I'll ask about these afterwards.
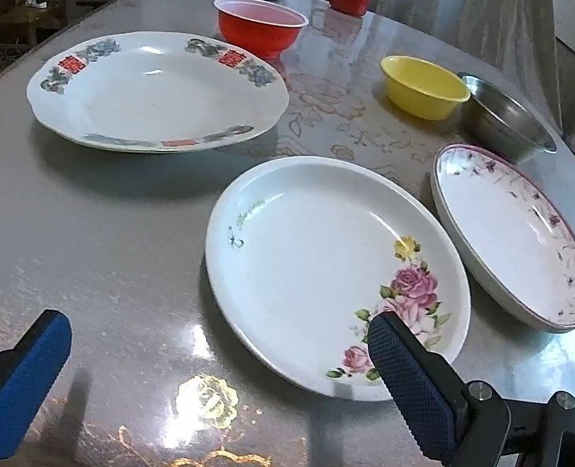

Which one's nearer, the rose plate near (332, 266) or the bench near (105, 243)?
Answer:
the bench
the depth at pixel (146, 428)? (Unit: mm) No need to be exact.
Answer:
124mm
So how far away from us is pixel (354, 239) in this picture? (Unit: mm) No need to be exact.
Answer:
219mm
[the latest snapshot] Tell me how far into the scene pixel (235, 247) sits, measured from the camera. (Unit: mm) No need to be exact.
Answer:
184mm
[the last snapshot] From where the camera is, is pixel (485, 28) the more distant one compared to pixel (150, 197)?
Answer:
yes
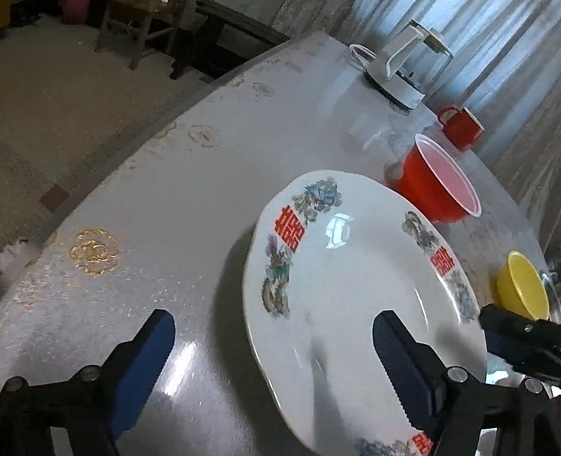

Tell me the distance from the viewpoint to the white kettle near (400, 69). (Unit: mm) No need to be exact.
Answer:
481mm
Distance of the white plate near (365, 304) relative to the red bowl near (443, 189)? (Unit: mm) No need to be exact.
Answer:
145mm
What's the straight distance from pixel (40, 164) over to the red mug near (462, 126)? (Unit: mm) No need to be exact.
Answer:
1444mm
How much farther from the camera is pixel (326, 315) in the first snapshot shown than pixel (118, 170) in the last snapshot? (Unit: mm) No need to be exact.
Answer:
29mm
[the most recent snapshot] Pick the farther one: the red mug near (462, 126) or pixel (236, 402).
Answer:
the red mug near (462, 126)
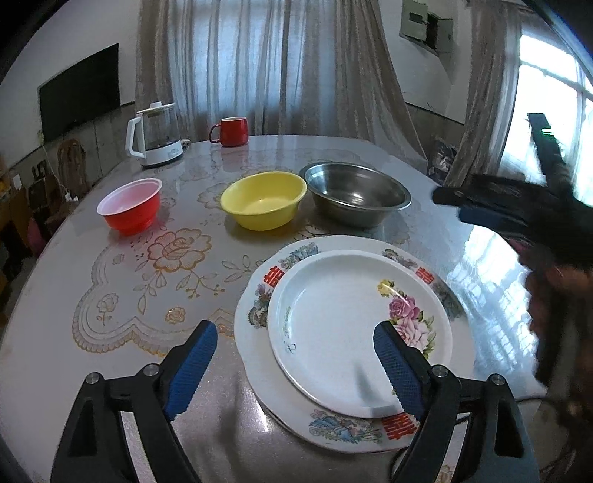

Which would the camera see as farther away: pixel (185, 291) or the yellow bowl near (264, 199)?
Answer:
the yellow bowl near (264, 199)
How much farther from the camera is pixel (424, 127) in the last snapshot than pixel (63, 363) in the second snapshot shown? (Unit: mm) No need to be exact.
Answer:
1850mm
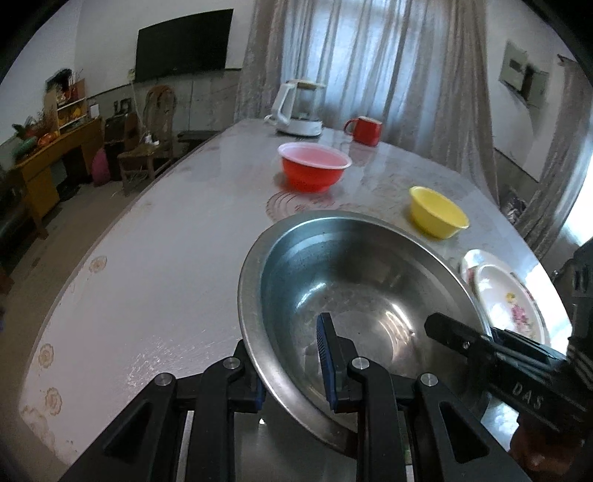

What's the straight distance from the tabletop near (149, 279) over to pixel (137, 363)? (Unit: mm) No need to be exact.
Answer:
83mm
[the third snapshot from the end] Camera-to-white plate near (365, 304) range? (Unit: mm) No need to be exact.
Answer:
189mm
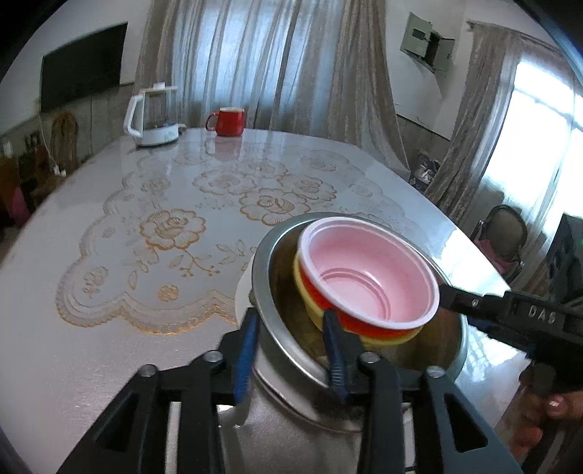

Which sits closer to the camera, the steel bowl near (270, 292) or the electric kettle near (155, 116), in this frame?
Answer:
the steel bowl
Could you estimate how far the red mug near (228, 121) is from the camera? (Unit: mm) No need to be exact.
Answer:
560mm
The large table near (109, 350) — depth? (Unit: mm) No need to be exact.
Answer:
126mm
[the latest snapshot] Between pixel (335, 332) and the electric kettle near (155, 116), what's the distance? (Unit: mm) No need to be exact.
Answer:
640mm
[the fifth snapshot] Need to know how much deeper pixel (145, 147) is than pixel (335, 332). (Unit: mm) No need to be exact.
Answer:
367mm
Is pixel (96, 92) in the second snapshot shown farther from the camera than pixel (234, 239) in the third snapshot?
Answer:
yes
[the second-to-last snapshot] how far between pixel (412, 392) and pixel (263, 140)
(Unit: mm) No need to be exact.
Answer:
570mm
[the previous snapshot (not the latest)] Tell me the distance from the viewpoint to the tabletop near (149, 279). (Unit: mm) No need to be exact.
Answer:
181mm
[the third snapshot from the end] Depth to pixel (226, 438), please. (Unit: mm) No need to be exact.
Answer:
120mm
